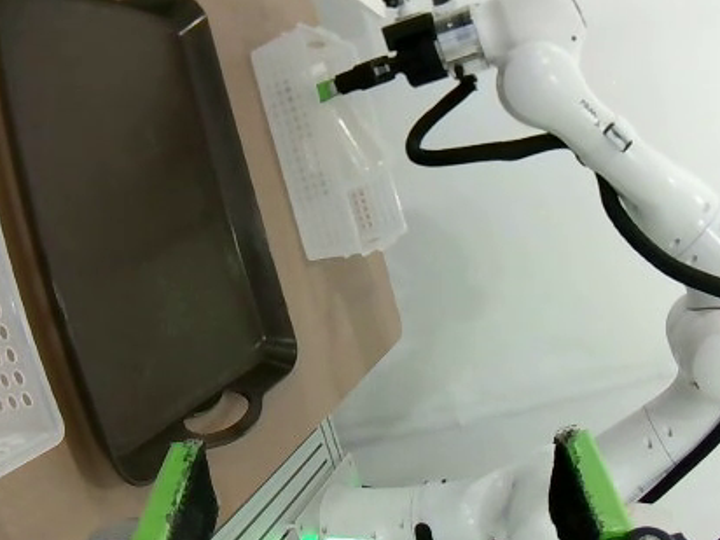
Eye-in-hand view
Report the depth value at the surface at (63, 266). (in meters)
0.395 meters from the camera.
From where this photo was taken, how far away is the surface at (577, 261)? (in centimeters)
About 176.6 centimeters from the camera.
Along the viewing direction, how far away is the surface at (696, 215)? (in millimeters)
Roughly 620 millimeters.
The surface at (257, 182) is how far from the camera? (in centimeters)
About 68.4 centimeters from the camera.
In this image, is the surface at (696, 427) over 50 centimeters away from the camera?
yes
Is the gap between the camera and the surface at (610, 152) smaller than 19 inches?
no
